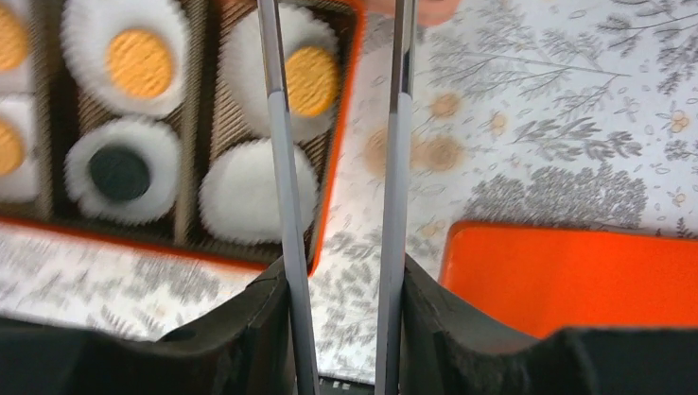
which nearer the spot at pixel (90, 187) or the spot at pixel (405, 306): spot at pixel (405, 306)
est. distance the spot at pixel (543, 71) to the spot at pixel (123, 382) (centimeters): 34.5
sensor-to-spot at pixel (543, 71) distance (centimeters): 31.4
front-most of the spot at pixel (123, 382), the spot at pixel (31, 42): spot at pixel (123, 382)
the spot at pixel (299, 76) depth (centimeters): 29.4
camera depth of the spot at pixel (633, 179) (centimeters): 34.1
